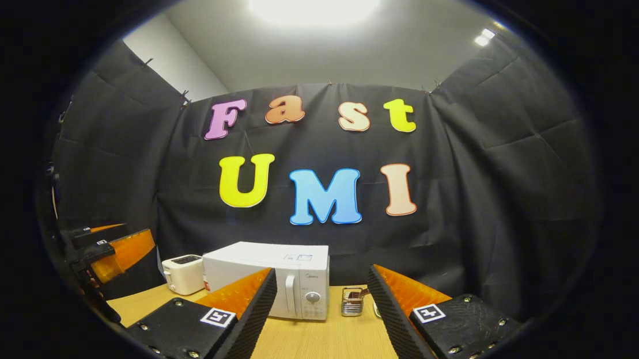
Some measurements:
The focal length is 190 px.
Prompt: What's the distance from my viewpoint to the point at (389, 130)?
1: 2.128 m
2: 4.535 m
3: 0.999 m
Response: 3

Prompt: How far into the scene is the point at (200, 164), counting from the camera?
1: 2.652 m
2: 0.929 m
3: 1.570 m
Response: 2

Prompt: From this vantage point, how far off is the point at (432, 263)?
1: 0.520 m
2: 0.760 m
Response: 2

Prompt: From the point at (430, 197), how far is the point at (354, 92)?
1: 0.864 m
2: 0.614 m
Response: 1

